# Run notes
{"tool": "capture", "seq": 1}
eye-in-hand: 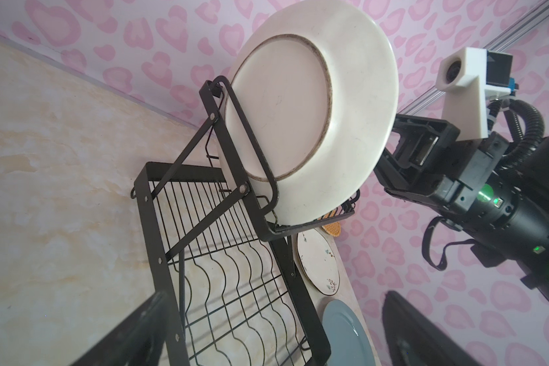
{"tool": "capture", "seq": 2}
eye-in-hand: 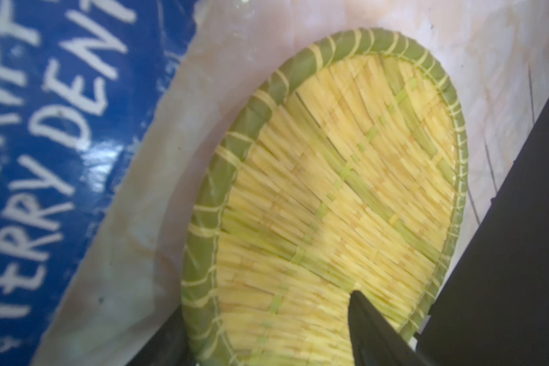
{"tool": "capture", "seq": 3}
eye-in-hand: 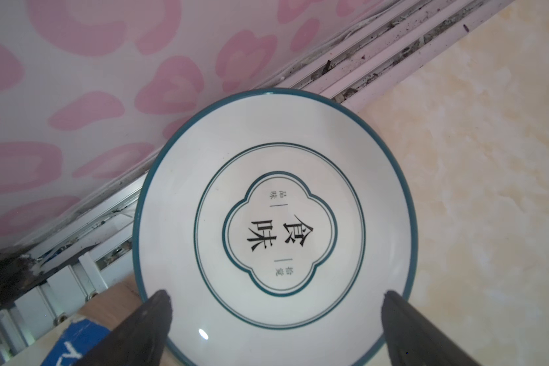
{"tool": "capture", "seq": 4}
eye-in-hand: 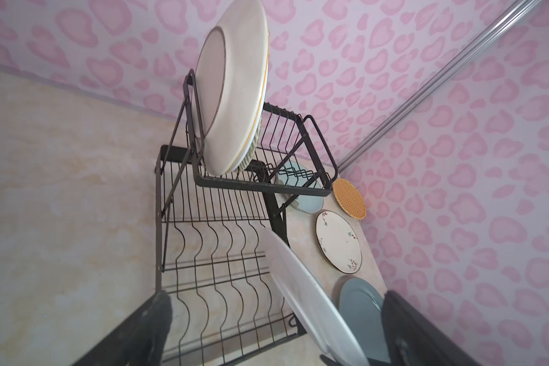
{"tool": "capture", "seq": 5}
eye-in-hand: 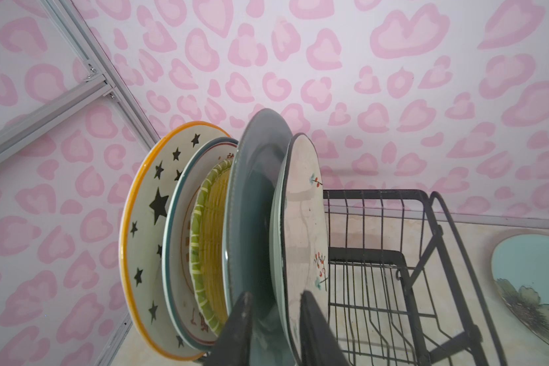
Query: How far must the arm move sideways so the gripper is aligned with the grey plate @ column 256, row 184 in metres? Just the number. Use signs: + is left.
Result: 0.010
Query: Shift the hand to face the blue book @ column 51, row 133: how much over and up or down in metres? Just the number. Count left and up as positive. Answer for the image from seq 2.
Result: 0.045, 0.075
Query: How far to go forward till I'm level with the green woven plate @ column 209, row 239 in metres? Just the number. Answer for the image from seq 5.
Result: 0.083
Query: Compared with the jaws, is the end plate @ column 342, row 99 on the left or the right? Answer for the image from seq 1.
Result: right
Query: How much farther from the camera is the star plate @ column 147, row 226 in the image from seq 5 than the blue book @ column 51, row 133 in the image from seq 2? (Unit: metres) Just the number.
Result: 0.114
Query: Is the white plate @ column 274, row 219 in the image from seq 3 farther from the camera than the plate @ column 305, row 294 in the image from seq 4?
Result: No.
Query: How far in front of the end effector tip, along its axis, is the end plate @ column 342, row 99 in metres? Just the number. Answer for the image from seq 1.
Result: 0.126
